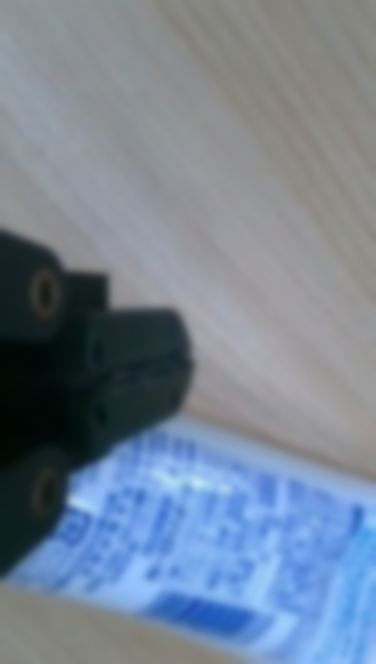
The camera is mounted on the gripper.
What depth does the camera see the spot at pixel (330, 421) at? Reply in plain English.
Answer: The camera sees the spot at pixel (330, 421) at a depth of 6.3 inches.
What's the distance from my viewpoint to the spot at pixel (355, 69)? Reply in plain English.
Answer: Along the camera's viewing axis, the spot at pixel (355, 69) is 5.9 inches out.
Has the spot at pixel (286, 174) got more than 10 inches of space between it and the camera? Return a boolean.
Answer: false
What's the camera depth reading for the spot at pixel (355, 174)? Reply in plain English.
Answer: From where the picture was taken, the spot at pixel (355, 174) is about 6.0 inches away.
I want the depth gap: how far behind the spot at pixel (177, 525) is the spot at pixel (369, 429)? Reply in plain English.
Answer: Along the optical axis, the spot at pixel (369, 429) is offset behind the spot at pixel (177, 525) by 1.4 inches.
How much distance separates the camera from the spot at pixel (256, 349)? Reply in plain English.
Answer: The spot at pixel (256, 349) sits 5.9 inches from the camera.
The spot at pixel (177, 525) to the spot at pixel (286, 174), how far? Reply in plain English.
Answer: Measured in 3D, the distance from the spot at pixel (177, 525) to the spot at pixel (286, 174) is 3.4 inches.
